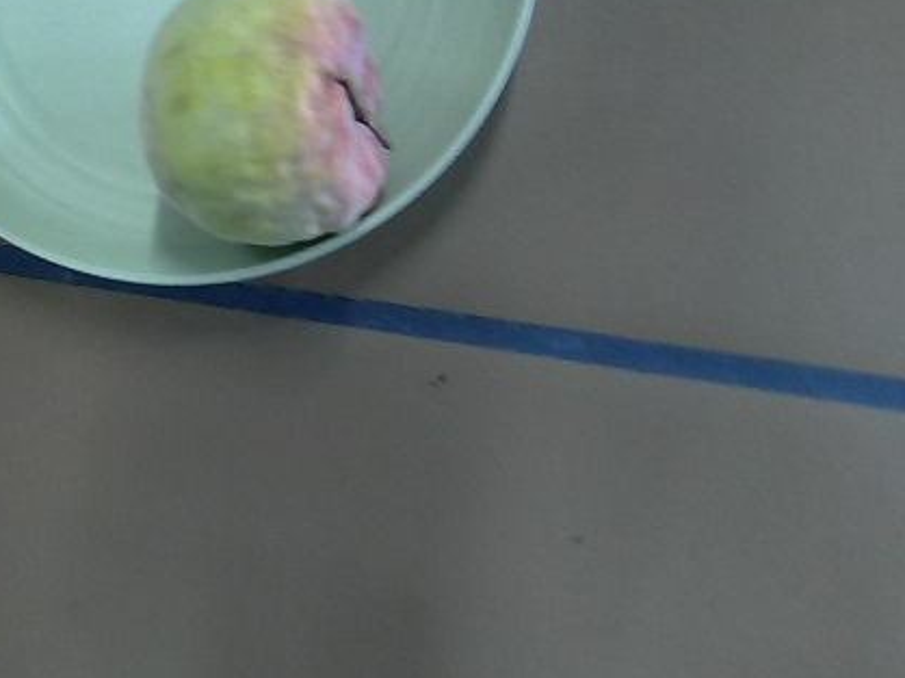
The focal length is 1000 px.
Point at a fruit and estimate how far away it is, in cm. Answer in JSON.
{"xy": [265, 139], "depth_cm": 26.6}
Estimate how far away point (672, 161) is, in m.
0.325
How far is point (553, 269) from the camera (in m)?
0.327
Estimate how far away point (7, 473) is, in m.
0.341
